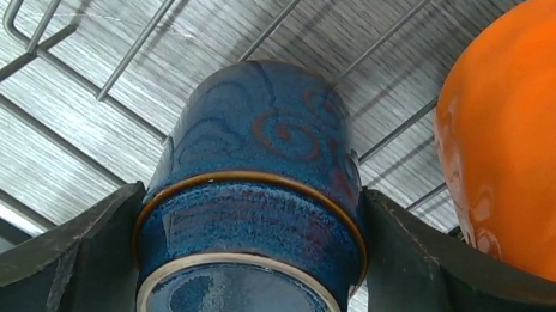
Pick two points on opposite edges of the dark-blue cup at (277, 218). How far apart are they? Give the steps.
Actual size ~ 5.6 cm
Edges: (139, 218), (360, 218)
Apparent size = 360 - 139 = 221 px
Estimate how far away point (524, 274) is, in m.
0.080
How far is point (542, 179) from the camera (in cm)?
9.7
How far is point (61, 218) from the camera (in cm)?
25.3
